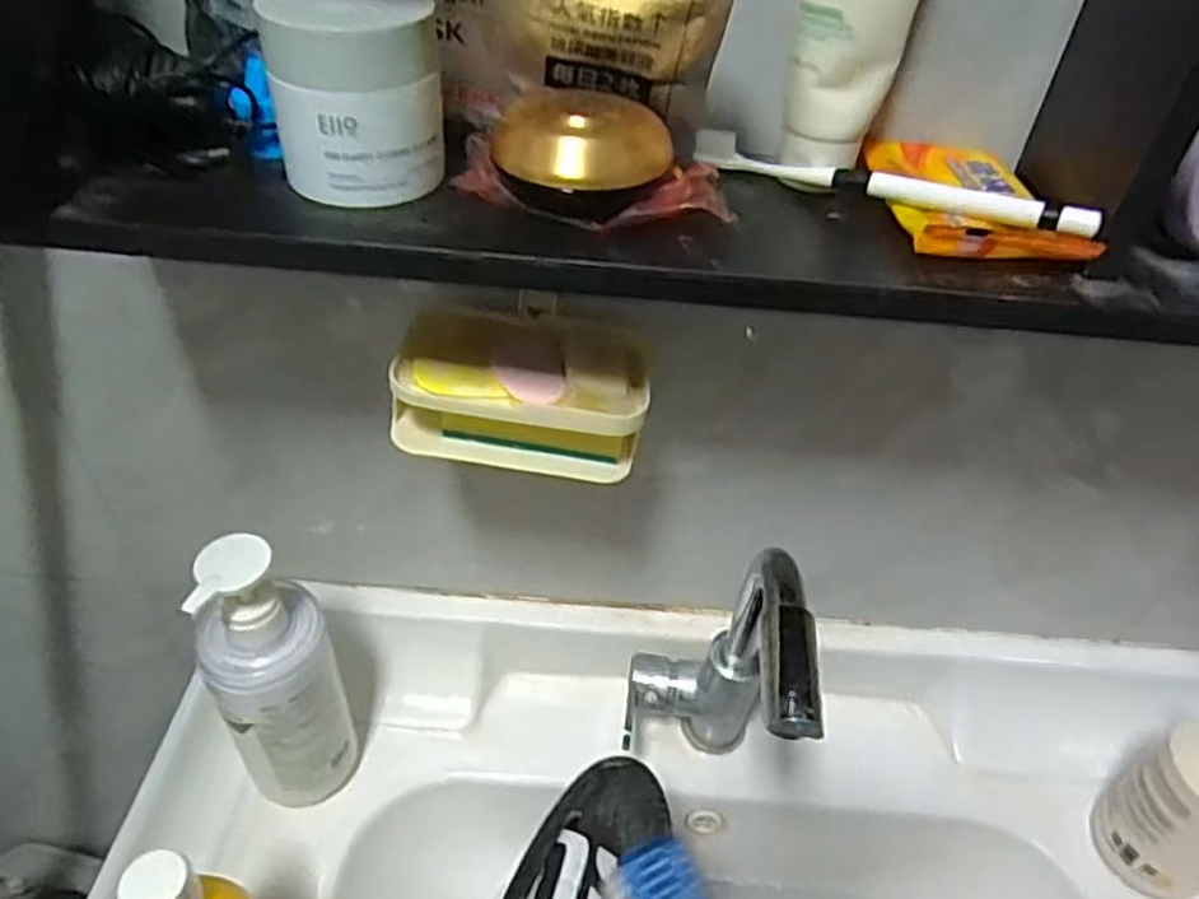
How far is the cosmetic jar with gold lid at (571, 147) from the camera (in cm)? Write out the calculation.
Endpoints: (490, 155), (674, 155)
Physical size ≈ 8.1 cm
Size in pixels = 674 - 490 = 184 px
Focal length ≈ 840 px
Depth = focal length · physical size / size in pixels = 840 · 8.1 / 184 = 37.0 cm
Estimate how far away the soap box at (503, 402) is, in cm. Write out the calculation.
Endpoints: (389, 390), (650, 390)
Physical size ≈ 14.6 cm
Size in pixels = 650 - 389 = 261 px
Depth = focal length · physical size / size in pixels = 840 · 14.6 / 261 = 47.0 cm
